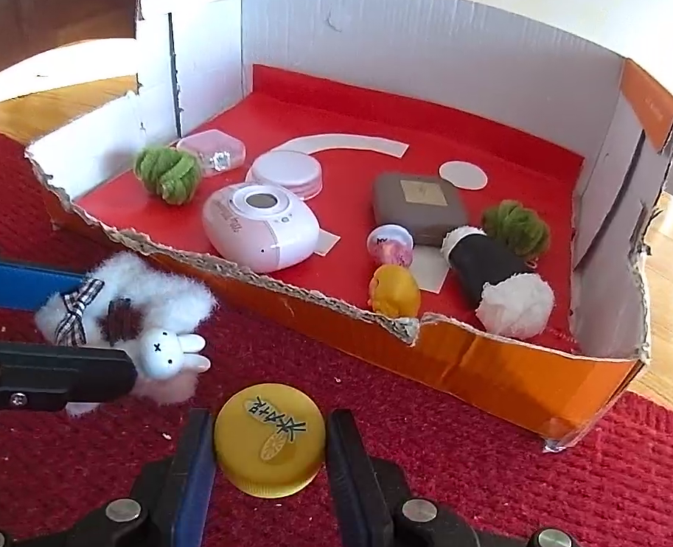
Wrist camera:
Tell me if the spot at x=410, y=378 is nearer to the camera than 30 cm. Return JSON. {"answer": true}
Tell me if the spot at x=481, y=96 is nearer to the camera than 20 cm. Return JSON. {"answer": false}
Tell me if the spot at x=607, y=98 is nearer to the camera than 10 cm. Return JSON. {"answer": false}
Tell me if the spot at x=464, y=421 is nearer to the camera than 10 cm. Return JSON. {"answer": false}
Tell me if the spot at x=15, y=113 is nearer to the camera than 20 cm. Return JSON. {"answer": false}
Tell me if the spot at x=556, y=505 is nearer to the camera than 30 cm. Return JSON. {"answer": true}
